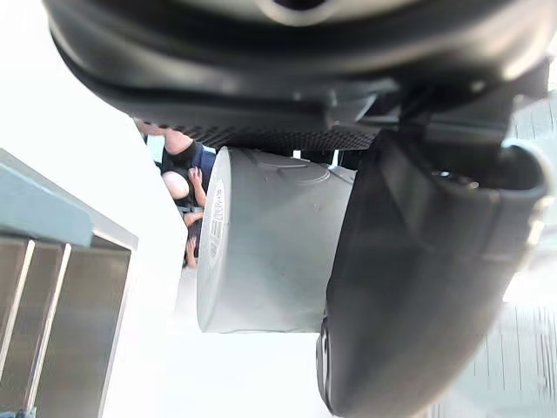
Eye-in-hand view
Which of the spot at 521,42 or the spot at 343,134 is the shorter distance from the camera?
the spot at 521,42
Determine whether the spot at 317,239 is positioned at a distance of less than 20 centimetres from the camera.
yes
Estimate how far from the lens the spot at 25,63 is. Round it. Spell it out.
eighteen centimetres
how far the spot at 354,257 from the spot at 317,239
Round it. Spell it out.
two centimetres
